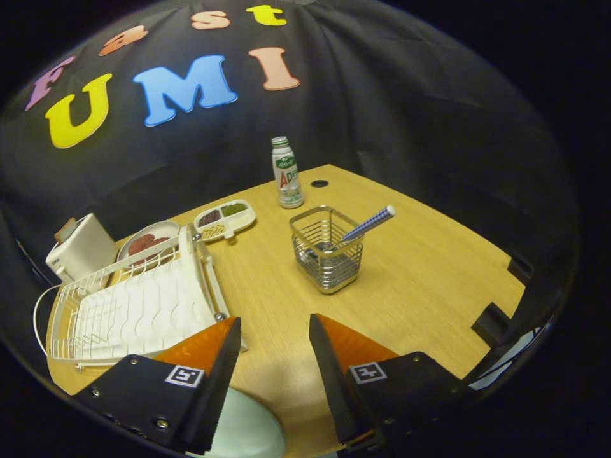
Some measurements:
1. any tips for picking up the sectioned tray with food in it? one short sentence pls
Keep it level and lift it slowly so the food doesn't spill or mix between sections.
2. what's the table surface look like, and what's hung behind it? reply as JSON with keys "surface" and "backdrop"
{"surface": "light wood-look tabletop", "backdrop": "black fabric"}
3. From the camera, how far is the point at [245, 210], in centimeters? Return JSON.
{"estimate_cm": 50.2}
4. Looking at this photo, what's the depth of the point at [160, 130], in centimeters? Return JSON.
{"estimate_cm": 50.7}
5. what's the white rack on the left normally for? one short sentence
It's normally used to hold washed dishes while they drain and dry.
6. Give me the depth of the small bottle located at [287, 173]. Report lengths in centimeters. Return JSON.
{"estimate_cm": 45.3}
